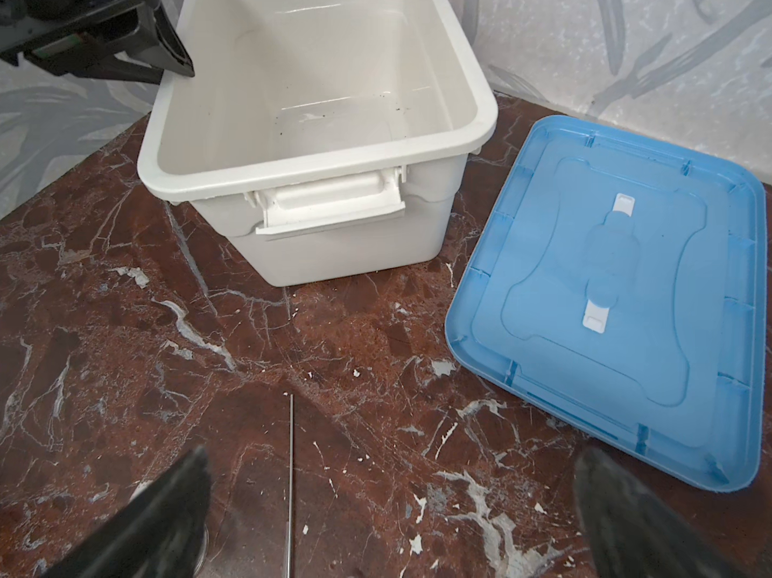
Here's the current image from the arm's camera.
(1) Where does the thin metal rod at (289, 552) sit relative to the end effector, in its frame, along all three axes? (in centimetres)
Solution: left: 7, down: 21, forward: 9
